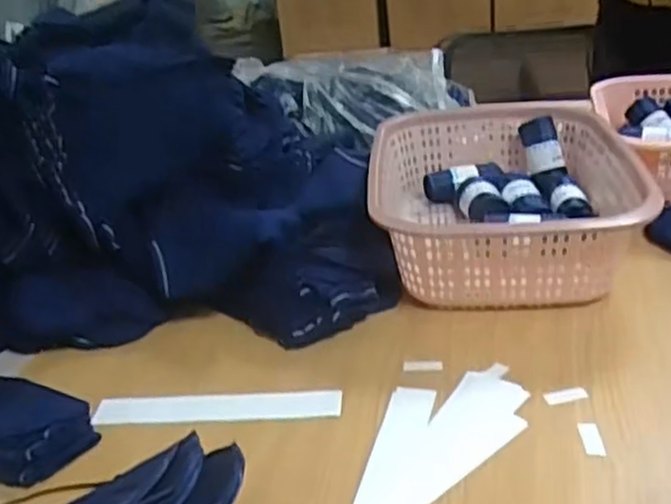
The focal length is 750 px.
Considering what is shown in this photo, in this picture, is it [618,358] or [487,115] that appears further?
[487,115]

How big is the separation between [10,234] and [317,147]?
364 mm

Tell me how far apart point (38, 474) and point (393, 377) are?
30.4 cm

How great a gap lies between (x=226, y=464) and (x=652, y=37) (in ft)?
4.91

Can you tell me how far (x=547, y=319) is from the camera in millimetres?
716

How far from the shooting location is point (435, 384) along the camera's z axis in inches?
25.38

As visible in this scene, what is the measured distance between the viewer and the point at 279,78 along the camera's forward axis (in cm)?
137.4

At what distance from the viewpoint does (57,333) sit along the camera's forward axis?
0.77 metres

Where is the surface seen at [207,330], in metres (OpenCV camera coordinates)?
(-0.135, 0.083, 0.785)

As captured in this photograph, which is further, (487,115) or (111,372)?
(487,115)

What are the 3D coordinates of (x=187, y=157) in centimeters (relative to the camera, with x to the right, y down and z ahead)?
(-15.2, -9.7, 76.2)

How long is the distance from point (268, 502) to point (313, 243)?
30.6cm

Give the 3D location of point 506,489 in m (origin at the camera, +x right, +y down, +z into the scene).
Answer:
(0.122, 0.168, 0.534)

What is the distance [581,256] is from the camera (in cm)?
70.1

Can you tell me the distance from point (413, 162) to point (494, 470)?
52.6 cm

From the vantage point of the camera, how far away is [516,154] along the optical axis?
3.314 ft

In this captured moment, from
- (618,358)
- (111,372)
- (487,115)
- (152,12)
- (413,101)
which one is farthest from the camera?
(413,101)

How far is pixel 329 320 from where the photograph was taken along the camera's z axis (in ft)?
2.30

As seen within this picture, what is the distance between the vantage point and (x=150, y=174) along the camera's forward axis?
74.7 centimetres

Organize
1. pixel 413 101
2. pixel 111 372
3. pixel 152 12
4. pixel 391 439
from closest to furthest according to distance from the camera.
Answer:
pixel 391 439 < pixel 111 372 < pixel 152 12 < pixel 413 101

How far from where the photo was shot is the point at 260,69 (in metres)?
1.42

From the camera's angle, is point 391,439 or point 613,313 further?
point 613,313

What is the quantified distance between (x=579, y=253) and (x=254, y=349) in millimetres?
325
